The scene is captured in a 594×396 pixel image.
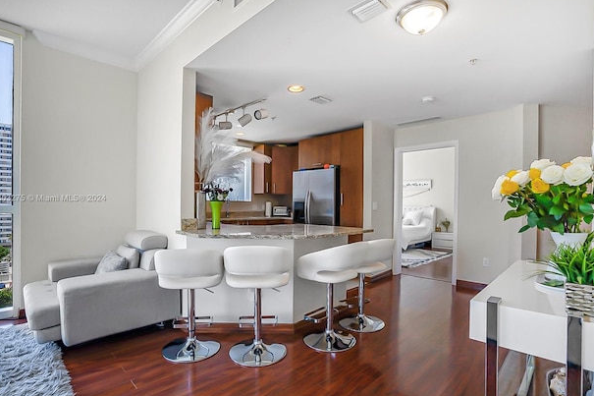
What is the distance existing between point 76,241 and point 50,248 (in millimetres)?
224

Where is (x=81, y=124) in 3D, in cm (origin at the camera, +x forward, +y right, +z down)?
(326, -236, -80)

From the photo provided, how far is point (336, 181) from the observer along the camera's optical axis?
4948mm

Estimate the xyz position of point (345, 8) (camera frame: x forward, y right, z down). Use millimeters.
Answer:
(1886, 301, -1189)

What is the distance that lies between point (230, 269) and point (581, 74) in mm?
3638

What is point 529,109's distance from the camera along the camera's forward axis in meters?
3.78

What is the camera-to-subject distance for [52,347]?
231 centimetres

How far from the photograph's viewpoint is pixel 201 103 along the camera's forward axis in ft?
10.6

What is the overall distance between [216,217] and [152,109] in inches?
57.6

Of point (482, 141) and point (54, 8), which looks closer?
point (54, 8)

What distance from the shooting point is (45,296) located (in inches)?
95.7

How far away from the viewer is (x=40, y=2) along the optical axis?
7.93 feet

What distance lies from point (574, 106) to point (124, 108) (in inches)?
216

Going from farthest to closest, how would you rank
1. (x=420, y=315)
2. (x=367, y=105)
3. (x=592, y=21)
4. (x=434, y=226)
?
(x=434, y=226) > (x=367, y=105) > (x=420, y=315) > (x=592, y=21)

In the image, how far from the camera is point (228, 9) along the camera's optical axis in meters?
2.20

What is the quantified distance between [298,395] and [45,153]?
3282 millimetres

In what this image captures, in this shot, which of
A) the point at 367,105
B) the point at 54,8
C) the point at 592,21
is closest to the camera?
the point at 592,21

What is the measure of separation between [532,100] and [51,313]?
208 inches

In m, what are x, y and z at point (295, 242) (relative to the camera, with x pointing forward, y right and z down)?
(2.70, -0.02, 0.40)

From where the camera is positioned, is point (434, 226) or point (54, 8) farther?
point (434, 226)

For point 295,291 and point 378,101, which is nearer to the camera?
point 295,291

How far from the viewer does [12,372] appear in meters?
1.96

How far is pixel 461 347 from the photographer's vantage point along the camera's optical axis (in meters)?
2.48
